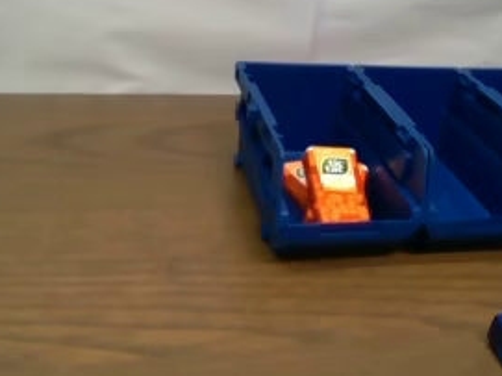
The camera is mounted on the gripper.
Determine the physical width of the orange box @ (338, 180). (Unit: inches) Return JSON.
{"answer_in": 1.6}
